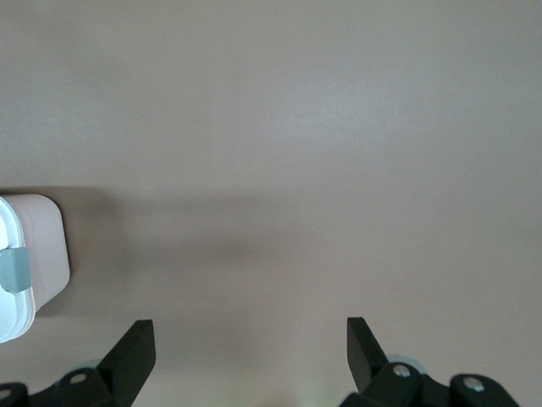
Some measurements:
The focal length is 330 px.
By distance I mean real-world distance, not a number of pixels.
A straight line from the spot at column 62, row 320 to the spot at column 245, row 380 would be 395 mm long.
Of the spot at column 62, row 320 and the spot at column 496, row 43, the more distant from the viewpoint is the spot at column 62, row 320.
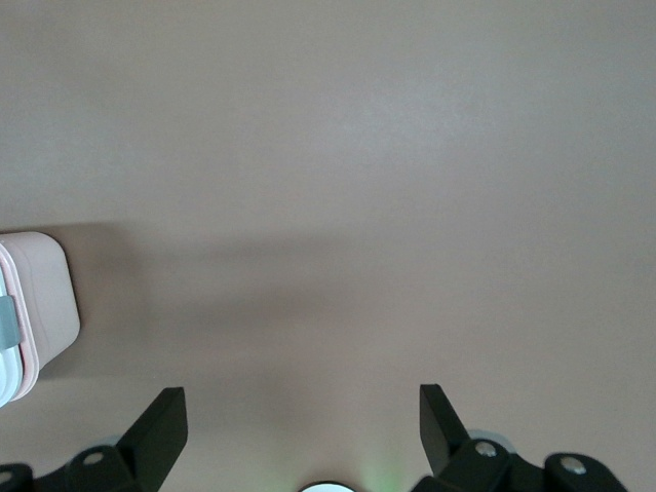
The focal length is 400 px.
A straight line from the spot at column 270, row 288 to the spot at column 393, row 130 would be 309 mm long.
